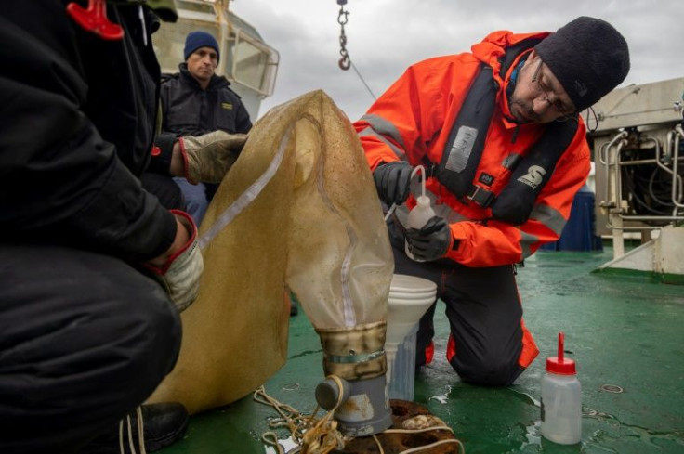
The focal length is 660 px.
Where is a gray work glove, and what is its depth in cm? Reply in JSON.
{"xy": [181, 268], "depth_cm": 123.0}
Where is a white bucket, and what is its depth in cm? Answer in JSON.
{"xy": [403, 328], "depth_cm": 163.6}
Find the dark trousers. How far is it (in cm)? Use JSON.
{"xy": [470, 316], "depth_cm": 212.2}
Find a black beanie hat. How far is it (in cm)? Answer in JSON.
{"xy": [586, 58], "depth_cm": 182.1}
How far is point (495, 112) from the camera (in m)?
2.06
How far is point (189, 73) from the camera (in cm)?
295.5
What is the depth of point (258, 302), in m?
1.60
